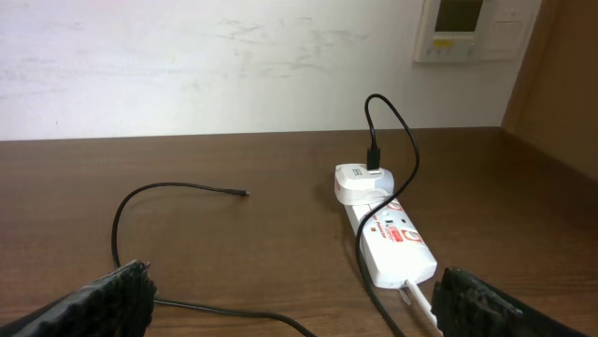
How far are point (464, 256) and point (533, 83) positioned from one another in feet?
1.527

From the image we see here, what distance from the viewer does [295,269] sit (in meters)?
0.317

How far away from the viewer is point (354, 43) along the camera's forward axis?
56.1 centimetres

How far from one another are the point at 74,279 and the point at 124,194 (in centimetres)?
15.0

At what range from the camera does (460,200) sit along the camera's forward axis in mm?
432

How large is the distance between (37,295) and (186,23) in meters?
0.436

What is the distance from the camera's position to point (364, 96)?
61.5 centimetres

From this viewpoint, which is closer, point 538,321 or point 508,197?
point 538,321

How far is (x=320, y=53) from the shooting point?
1.851 ft

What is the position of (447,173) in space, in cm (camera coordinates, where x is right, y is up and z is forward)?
(24.9, -1.0, 49.8)

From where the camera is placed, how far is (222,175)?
0.477 metres

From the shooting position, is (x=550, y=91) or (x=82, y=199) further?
(x=550, y=91)

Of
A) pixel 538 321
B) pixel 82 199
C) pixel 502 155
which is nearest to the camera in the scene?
pixel 538 321

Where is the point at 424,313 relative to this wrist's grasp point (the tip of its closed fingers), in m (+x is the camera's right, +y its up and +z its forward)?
(0.117, -0.098, 0.180)

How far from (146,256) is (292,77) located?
15.77 inches

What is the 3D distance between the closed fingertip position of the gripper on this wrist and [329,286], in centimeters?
22.2

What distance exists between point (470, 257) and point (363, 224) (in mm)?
124

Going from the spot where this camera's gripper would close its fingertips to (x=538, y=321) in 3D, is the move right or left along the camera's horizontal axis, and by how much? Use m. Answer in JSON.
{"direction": "right", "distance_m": 0.049}

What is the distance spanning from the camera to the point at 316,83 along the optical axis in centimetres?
59.1

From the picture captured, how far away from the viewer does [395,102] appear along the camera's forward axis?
0.630m

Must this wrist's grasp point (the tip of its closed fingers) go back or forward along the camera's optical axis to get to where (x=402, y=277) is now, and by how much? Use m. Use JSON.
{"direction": "forward", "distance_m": 0.194}

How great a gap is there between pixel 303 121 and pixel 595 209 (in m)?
0.480

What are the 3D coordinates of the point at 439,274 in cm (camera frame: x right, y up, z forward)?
(14.9, -11.1, 31.4)

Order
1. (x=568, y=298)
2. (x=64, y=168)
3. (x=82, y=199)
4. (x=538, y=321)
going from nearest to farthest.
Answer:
(x=538, y=321) < (x=568, y=298) < (x=82, y=199) < (x=64, y=168)

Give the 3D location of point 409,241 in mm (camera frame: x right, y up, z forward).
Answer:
(119, -78, 317)

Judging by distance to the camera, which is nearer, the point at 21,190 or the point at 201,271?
the point at 201,271

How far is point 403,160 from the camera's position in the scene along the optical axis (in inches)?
20.99
